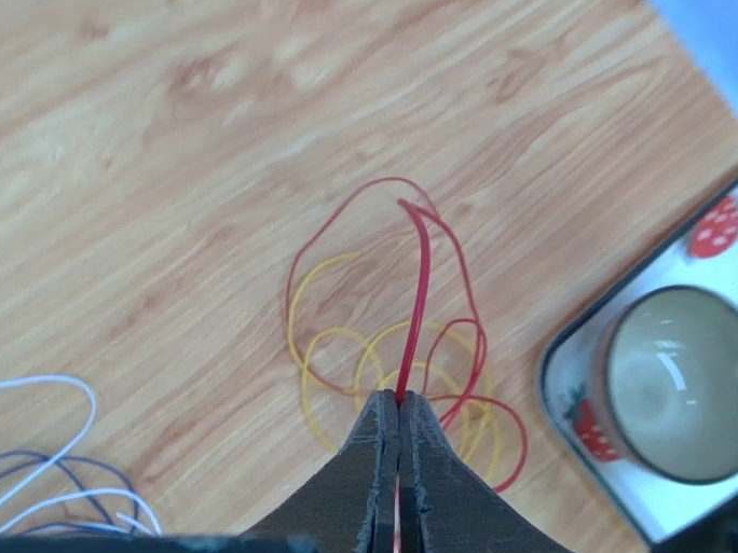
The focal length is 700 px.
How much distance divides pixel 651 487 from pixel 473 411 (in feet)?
0.471

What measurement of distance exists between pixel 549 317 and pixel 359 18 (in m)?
0.263

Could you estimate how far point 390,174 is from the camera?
50.9cm

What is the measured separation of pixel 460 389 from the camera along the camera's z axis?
1.567 ft

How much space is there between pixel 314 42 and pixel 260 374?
0.245 metres

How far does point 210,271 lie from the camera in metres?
0.464

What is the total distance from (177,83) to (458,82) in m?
0.204

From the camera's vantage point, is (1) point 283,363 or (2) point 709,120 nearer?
(1) point 283,363

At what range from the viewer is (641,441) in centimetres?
47.4

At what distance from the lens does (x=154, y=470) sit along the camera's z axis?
42.5 centimetres

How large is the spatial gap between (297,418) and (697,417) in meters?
0.282

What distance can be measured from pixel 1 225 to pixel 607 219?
1.385 feet

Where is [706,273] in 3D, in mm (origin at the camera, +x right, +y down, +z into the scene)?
(265, -2, 538)

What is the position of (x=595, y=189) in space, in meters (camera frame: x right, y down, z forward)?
(0.176, -0.067, 0.542)

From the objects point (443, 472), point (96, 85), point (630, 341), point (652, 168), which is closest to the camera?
point (443, 472)

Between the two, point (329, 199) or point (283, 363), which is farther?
point (329, 199)

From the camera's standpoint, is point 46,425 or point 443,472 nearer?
point 443,472

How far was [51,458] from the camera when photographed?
16.33 inches

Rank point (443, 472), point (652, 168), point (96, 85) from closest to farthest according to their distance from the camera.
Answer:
point (443, 472) → point (96, 85) → point (652, 168)

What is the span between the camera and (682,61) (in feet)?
1.943

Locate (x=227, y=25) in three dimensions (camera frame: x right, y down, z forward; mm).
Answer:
(-99, -177, 511)

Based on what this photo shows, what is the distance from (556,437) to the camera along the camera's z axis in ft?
1.587

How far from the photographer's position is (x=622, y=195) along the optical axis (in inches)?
21.49
